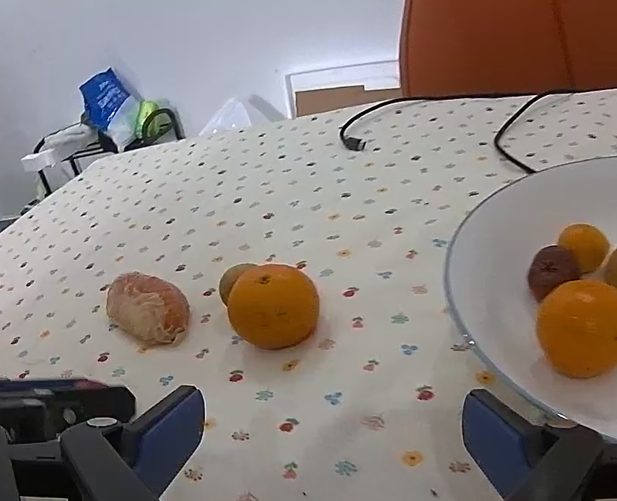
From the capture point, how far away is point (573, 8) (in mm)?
598

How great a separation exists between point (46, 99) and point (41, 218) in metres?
1.947

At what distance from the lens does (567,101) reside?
0.464m

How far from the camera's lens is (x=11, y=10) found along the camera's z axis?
6.360 feet

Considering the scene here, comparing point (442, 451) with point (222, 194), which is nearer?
point (442, 451)

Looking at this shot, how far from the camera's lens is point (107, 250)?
409mm

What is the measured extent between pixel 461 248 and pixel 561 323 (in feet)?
0.202

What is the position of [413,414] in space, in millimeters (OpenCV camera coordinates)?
(41, 65, 205)

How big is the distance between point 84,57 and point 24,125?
0.538 metres

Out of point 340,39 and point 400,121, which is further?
point 340,39

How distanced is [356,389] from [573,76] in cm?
58.9

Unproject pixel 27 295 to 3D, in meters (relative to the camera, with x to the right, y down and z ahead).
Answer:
(-0.215, 0.033, 0.376)

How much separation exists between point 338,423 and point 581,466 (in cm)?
14.5

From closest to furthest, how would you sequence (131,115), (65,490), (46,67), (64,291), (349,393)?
(65,490)
(349,393)
(64,291)
(131,115)
(46,67)

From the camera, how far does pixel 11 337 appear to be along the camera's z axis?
1.078ft

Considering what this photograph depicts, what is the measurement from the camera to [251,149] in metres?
0.528

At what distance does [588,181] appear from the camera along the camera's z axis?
0.871 ft

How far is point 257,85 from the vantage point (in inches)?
73.40

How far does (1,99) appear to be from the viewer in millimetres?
2208

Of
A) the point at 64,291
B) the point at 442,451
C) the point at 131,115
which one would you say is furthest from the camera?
the point at 131,115

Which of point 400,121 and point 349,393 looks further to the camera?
point 400,121

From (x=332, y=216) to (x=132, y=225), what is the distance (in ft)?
0.585

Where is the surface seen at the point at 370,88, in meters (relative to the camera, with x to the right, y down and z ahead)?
(0.197, -0.524, 1.700)
